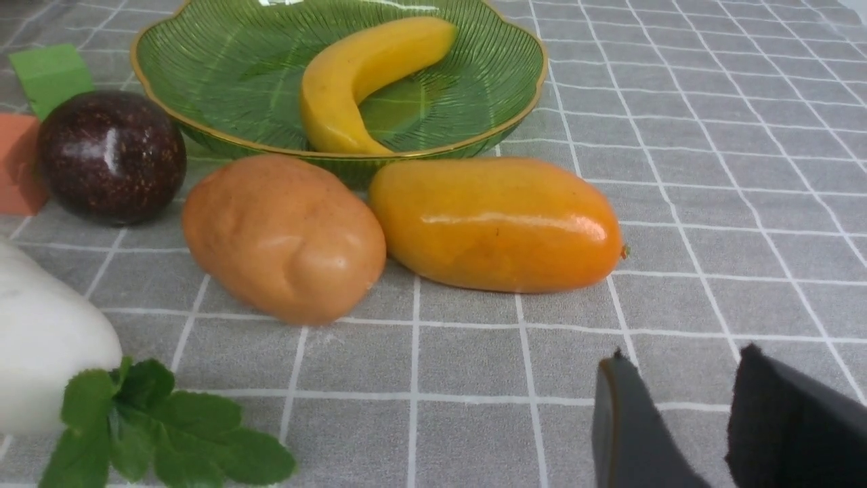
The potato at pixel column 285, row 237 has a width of 0.084 metres.
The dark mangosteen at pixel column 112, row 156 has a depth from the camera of 0.279 metres.
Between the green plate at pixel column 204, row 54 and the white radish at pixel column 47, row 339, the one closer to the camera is the white radish.
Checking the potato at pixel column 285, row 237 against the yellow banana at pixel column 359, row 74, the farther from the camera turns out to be the yellow banana.
